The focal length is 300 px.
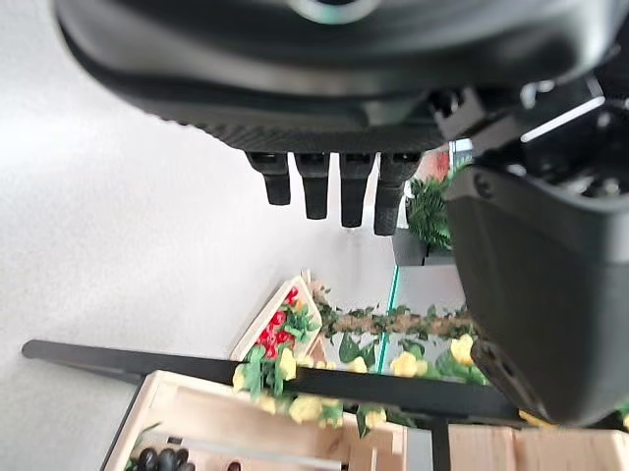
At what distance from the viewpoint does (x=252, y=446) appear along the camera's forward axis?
402 mm

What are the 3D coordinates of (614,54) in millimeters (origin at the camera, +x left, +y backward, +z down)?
(-49, -52, -33)

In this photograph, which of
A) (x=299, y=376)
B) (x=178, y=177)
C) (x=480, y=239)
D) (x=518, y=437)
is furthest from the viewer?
(x=178, y=177)

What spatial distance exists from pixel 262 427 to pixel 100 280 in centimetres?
48.8

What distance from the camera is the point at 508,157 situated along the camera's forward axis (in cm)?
5.7

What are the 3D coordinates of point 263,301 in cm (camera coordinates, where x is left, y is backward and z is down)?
(25.0, -112.2, 21.2)

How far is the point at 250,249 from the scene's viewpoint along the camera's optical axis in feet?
3.493

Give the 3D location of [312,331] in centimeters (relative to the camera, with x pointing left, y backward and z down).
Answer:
(6.7, -109.4, 31.4)

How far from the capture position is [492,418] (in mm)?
230

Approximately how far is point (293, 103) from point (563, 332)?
7.7 centimetres

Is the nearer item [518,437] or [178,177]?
[518,437]

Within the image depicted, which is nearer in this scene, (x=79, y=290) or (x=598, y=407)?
(x=598, y=407)

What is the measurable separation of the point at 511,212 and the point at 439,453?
0.878ft

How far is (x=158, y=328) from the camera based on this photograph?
748 millimetres

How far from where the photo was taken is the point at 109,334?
2.109ft

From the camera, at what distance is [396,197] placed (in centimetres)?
14.5

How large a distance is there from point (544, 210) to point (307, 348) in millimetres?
1089

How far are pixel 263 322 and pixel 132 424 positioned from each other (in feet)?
2.382

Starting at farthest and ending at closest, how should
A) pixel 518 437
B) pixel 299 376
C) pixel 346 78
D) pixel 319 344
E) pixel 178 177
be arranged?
pixel 319 344 > pixel 178 177 > pixel 299 376 > pixel 518 437 > pixel 346 78

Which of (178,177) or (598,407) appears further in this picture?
(178,177)

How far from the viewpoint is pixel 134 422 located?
289 millimetres

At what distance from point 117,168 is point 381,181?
0.760 m

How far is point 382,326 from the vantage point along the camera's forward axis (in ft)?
3.595
